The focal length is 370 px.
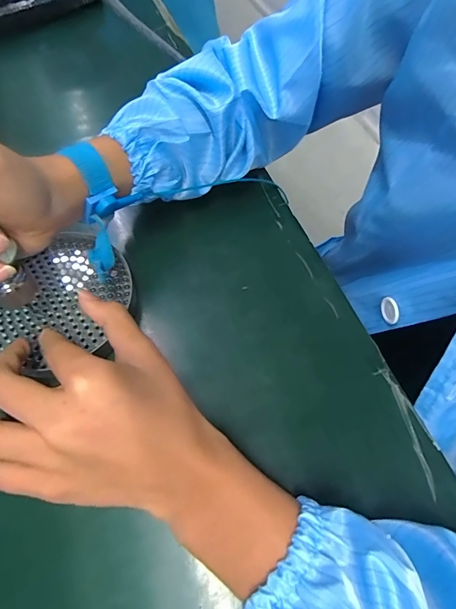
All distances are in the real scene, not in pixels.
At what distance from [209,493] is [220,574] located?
0.038m

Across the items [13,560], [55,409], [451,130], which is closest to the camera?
[55,409]

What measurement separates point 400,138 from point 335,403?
19.2 cm

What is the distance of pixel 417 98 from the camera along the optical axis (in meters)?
0.223

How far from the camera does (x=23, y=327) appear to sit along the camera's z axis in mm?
272

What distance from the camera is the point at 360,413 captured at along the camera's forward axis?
0.867ft

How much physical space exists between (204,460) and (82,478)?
64 millimetres

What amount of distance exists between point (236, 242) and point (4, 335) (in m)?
0.197

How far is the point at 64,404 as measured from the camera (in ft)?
0.605

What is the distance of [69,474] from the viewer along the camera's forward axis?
0.193m

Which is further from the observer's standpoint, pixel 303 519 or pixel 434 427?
pixel 434 427

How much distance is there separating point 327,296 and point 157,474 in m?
0.182

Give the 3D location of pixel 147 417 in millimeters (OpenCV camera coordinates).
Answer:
(-43, 59, 198)

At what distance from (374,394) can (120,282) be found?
205mm

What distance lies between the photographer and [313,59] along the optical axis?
259 millimetres

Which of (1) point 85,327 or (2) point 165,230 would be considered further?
(2) point 165,230

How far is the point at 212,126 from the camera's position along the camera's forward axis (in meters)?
0.275

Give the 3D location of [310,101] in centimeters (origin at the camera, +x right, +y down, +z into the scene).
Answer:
(6.4, -15.9, 28.3)

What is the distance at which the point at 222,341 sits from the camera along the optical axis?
0.285 metres

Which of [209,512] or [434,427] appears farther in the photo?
[434,427]

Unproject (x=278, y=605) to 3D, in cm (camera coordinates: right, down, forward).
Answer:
(2.2, 13.6, 17.9)

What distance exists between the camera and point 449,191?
0.223 meters

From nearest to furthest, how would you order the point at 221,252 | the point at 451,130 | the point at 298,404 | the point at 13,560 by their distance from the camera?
1. the point at 451,130
2. the point at 298,404
3. the point at 221,252
4. the point at 13,560
